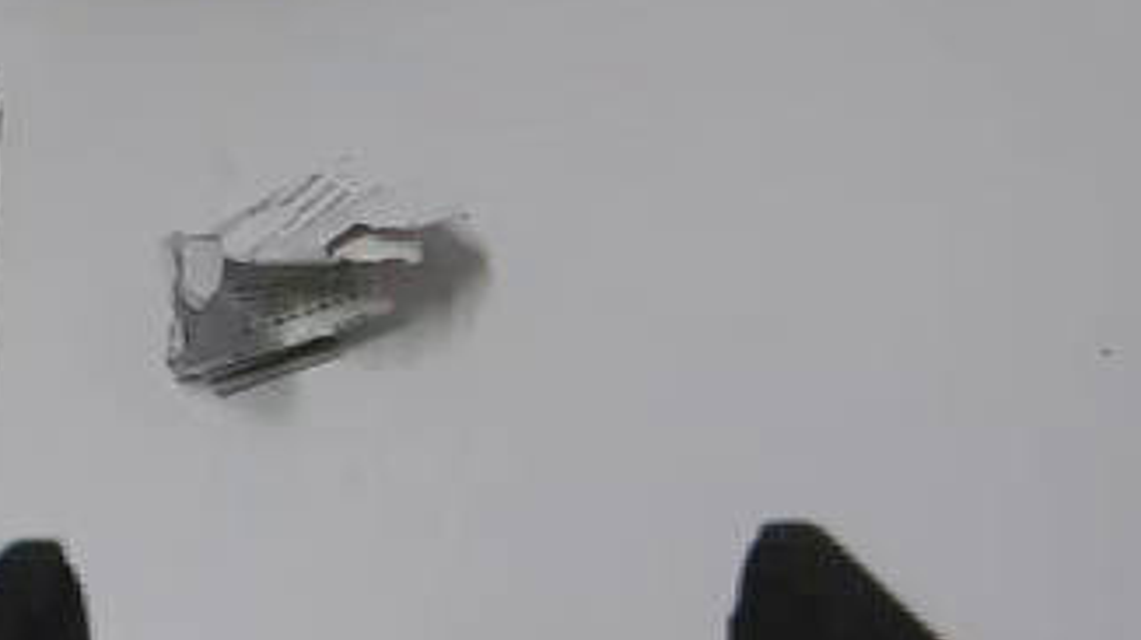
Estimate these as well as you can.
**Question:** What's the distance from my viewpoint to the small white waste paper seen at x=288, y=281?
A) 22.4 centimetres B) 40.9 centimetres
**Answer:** B

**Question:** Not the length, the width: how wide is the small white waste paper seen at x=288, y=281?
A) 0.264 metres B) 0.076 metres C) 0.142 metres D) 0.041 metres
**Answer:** D

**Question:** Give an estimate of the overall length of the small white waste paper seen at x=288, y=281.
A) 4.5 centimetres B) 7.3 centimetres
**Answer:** B

